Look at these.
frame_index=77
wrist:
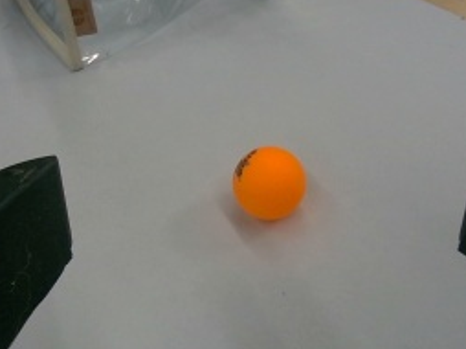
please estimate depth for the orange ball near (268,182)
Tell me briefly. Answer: 205 mm, roughly.
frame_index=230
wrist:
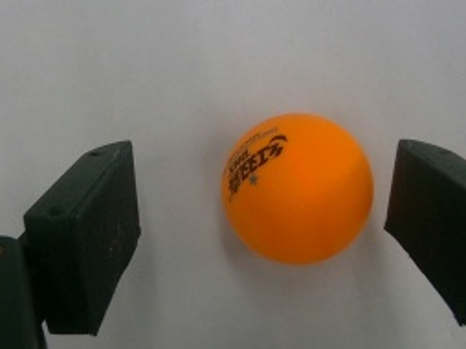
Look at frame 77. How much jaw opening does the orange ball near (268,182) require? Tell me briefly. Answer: Probably around 38 mm.
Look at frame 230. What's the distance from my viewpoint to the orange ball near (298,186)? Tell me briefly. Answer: Looks like 92 mm.
